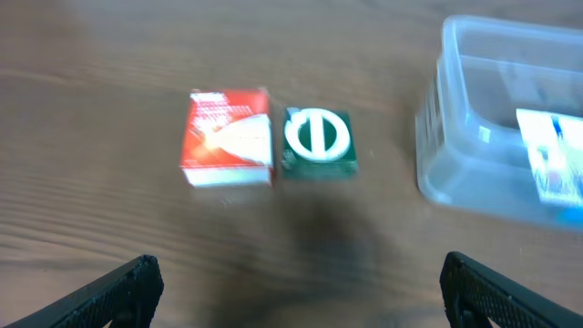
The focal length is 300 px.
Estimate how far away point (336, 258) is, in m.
0.224
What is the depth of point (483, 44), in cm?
24.8
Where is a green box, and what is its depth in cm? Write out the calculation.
Location: (319, 142)
Edges: (320, 108), (320, 178)
Span in pixels = 178 - 108 = 70 px
True span ≈ 6.5 cm
Distance = focal length * true span / span in pixels = 300 * 6.5 / 70 = 27.9 cm
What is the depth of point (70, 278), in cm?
20.8
